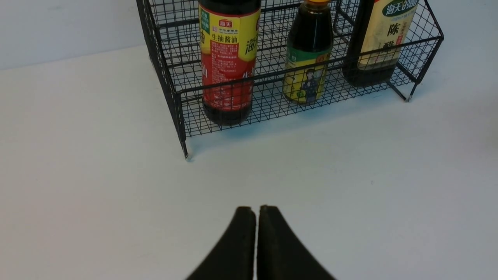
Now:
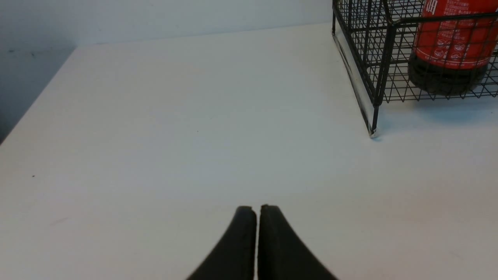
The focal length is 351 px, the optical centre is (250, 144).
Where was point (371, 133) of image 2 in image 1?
[185, 158]
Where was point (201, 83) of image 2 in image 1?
[30, 128]
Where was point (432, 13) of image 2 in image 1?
[206, 76]
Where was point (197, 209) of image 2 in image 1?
[50, 256]
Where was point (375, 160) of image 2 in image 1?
[189, 180]
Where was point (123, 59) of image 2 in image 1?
out of view
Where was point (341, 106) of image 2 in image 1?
[162, 134]
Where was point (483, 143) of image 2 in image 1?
[260, 151]
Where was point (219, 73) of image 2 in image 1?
[47, 113]
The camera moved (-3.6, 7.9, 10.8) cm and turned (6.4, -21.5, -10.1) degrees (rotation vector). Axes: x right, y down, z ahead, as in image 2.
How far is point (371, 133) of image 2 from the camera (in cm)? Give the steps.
In image 1: (185, 158)
Lens distortion: small
With the camera's turn undone = (185, 158) rotated by (-6.4, 21.5, 10.1) degrees = (313, 198)
Parallax in y = 198 - 133 = 65 px
Pixels from centre = 198 - 144 = 54 px
Depth = (focal length · move down - pixels from centre · move ahead) / parallax = (351 · 7.9 - 54 · 10.8) / 65 = (2772.9 - 583.2) / 65 = 2189.7 / 65 = 33.7 cm
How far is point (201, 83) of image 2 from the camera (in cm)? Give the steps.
In image 1: (30, 128)
Lens distortion: small
With the camera's turn undone = (30, 128) rotated by (-6.4, 21.5, 10.1) degrees = (186, 145)
Parallax in y = 145 - 83 = 62 px
Pixels from centre = 145 - 144 = 1 px
Depth = (focal length · move down - pixels from centre · move ahead) / parallax = (351 · 7.9 - 1 · 10.8) / 62 = (2772.9 - 10.8) / 62 = 2762.1 / 62 = 44.5 cm
